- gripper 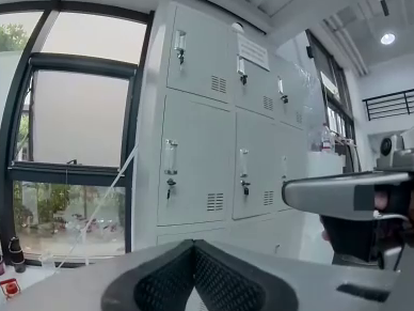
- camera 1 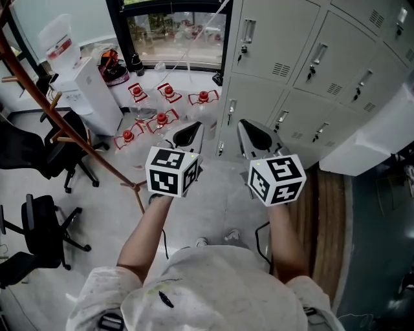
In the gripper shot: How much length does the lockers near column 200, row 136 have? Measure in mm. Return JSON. {"answer_mm": 437}
